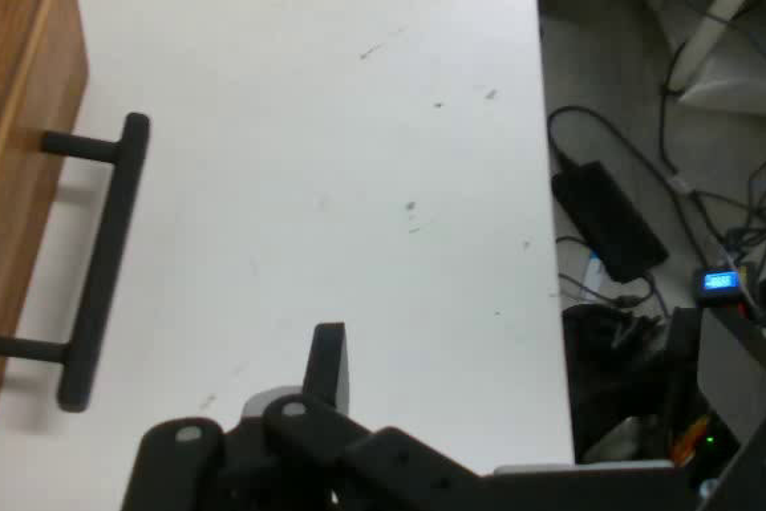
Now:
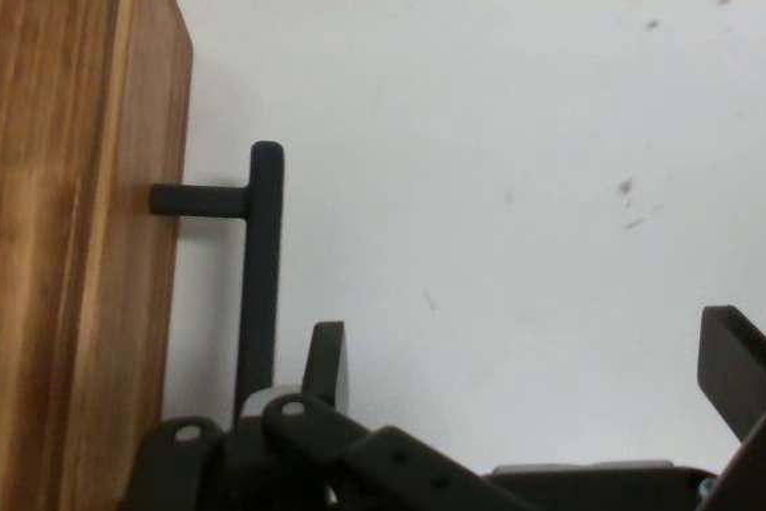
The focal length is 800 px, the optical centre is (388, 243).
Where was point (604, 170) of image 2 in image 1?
[396, 193]
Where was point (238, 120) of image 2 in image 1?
[117, 124]
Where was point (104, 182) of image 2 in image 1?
[15, 94]
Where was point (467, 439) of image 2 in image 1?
[271, 366]
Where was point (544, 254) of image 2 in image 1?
[346, 243]
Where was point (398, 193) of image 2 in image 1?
[238, 189]
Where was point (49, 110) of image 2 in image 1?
out of view
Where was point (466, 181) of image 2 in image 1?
[292, 187]
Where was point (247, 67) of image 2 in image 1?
[130, 89]
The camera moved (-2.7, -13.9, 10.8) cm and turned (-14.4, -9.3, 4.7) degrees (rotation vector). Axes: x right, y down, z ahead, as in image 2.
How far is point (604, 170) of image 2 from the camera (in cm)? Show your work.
In image 1: (396, 193)
Lens distortion: small
With the camera's turn undone = (396, 193) rotated by (14.4, 9.3, -4.7) degrees = (518, -25)
Shift in y = -25 - 170 = -195 px
Pixels from centre = -25 - 243 = -268 px
Depth = (focal length * move down - pixels from centre * move ahead) / shift = (800 * (-13.9) - (-268) * 10.8) / (-195) = (-11120 - (-2894.4)) / (-195) = -8225.6 / (-195) = 42.2 cm
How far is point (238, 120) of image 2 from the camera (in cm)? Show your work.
In image 1: (117, 124)
Lens distortion: small
With the camera's turn undone = (117, 124) rotated by (14.4, 9.3, -4.7) degrees = (225, -66)
Shift in y = -66 - 120 = -186 px
Pixels from centre = -66 - 243 = -309 px
Depth = (focal length * move down - pixels from centre * move ahead) / shift = (800 * (-13.9) - (-309) * 10.8) / (-186) = (-11120 - (-3337.2)) / (-186) = -7782.8 / (-186) = 41.8 cm
